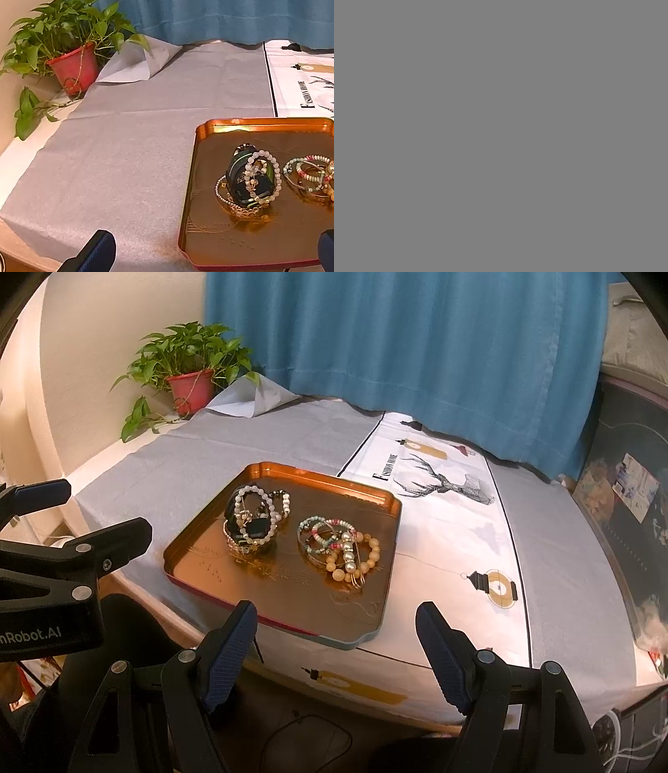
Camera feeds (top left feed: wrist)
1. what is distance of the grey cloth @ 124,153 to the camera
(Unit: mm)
430 millimeters
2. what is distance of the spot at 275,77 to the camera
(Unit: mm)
542 millimeters
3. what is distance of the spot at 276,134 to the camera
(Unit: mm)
375 millimeters
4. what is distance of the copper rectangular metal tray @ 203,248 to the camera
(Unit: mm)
254 millimeters
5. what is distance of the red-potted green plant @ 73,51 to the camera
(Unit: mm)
598 millimeters
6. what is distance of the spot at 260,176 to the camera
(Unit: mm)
263 millimeters
